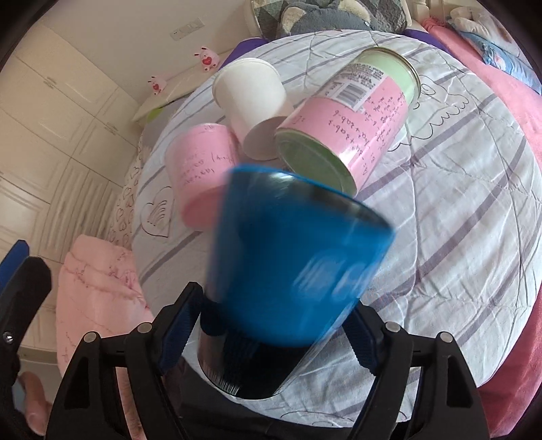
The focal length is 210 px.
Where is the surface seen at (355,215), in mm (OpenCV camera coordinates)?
(28, -6, 63)

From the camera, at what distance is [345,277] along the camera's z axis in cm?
6.9

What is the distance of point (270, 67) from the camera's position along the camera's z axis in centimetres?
15.9

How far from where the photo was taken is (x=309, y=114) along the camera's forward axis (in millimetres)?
102

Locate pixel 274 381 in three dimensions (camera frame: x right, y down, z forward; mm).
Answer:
(4, 74, 85)

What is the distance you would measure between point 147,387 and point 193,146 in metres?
0.150

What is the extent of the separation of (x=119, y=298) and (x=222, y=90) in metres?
0.651

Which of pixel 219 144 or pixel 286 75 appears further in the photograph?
pixel 286 75

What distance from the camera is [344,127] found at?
0.096 metres

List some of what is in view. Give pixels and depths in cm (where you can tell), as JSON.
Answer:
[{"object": "blue metal cup", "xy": [291, 264], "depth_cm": 6.6}, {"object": "round striped table", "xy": [457, 189]}]

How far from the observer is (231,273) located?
0.076 meters

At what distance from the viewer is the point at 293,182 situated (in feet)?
0.208

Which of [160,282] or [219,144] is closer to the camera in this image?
[219,144]

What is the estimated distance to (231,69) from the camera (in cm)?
15.1

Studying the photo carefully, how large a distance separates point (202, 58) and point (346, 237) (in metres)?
1.315

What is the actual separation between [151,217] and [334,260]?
22.4 centimetres

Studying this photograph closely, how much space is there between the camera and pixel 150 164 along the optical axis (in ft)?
0.883

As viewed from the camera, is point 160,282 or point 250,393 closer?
point 250,393
